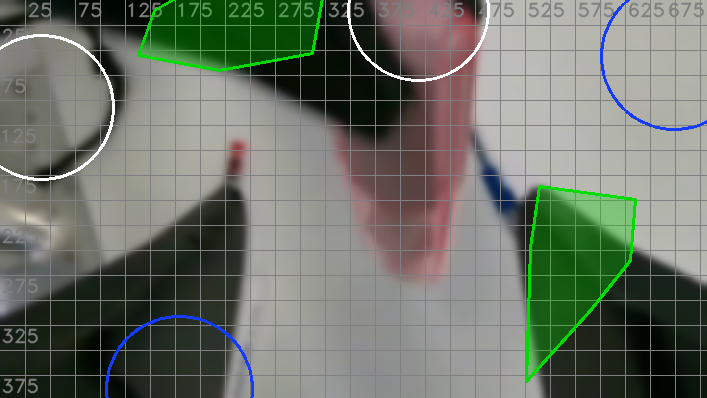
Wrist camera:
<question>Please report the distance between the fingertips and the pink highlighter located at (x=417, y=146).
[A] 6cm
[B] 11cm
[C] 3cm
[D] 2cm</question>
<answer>[C] 3cm</answer>
